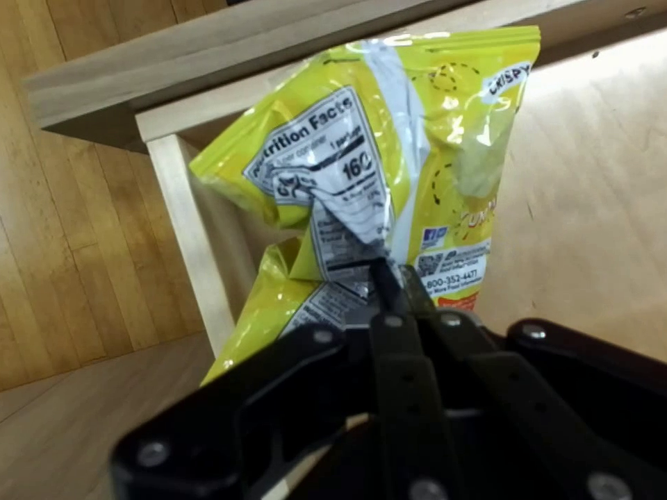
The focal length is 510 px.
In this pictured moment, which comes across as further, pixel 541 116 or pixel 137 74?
pixel 541 116

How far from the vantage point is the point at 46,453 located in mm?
519

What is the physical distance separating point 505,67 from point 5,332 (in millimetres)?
1142

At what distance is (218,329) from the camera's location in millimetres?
218

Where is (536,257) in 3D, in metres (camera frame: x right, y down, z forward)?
(0.115, 0.005, 0.297)

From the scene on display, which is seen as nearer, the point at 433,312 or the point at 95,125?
the point at 433,312

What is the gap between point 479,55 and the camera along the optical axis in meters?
0.16

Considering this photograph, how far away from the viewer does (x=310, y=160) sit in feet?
0.49

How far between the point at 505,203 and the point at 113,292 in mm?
903

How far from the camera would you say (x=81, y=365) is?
3.346 ft

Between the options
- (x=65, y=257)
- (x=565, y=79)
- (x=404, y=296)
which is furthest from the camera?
(x=65, y=257)

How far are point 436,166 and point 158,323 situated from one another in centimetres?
95.2

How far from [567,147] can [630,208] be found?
0.161ft

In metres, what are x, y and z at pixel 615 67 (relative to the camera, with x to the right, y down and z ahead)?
(0.152, -0.099, 0.286)

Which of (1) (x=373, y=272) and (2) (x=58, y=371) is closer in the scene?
(1) (x=373, y=272)

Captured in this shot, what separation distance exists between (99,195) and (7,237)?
0.691 feet

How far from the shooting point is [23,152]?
982 millimetres

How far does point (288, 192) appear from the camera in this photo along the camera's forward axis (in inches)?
6.03

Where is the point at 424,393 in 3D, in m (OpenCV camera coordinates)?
(0.017, 0.026, 0.095)

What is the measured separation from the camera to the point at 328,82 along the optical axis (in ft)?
0.49

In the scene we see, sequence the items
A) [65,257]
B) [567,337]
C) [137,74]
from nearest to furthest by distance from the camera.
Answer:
[567,337]
[137,74]
[65,257]

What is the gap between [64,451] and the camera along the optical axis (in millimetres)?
509
